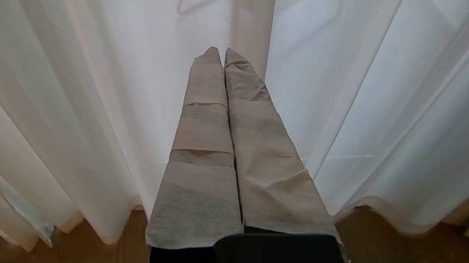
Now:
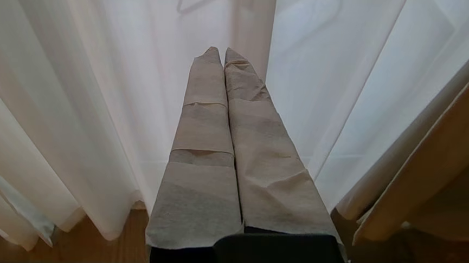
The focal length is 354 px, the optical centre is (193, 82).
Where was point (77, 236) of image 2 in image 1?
[77, 237]
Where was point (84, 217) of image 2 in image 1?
[83, 219]
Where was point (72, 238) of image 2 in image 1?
[72, 239]
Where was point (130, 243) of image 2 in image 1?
[130, 245]
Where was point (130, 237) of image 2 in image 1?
[130, 239]
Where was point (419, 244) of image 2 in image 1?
[420, 247]
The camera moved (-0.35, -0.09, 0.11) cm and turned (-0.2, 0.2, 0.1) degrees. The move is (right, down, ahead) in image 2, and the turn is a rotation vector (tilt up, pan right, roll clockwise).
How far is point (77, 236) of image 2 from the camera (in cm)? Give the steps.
Same point in image 1: (77, 237)
Lens distortion: small
With the camera's turn undone = (77, 237) rotated by (0.2, -0.2, -0.1) degrees = (76, 236)
Disparity in x = 76 - 77 = -1 px, too small to triangulate
Depth ≈ 109.7 cm
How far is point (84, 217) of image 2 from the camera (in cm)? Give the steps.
Same point in image 1: (83, 219)
Lens distortion: small
With the camera's turn undone = (83, 219) rotated by (0.2, -0.2, -0.1) degrees = (82, 218)
Disparity in x = 82 - 84 = -2 px, too small to triangulate
Depth ≈ 112.1 cm
